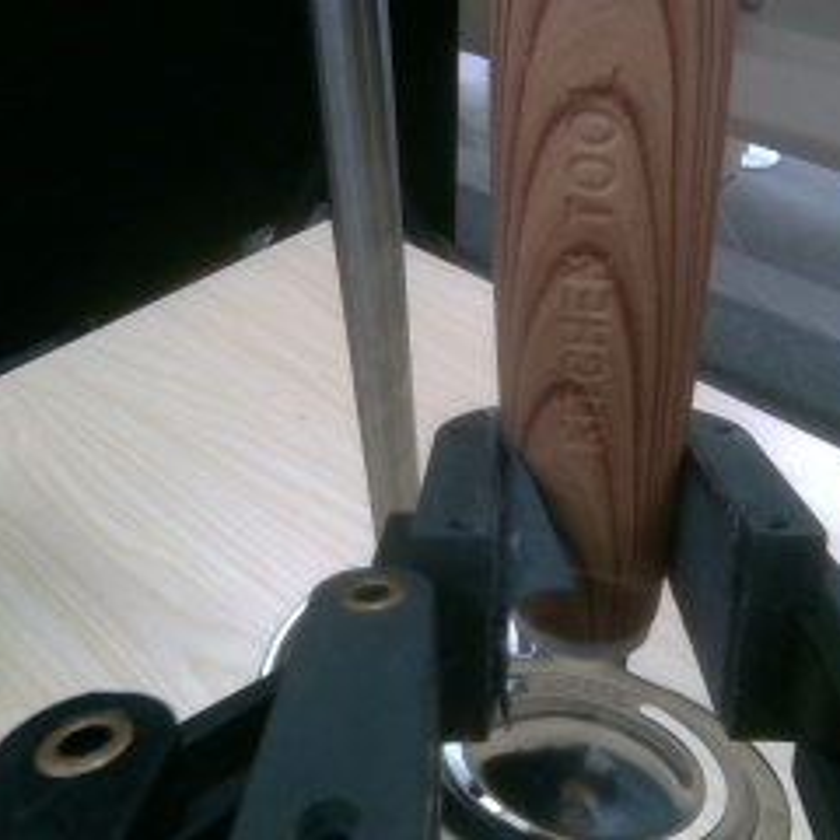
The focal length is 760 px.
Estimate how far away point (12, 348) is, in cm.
119.1
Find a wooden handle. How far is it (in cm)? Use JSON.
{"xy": [610, 64], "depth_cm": 7.2}
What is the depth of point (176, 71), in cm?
114.8
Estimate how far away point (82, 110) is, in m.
1.066
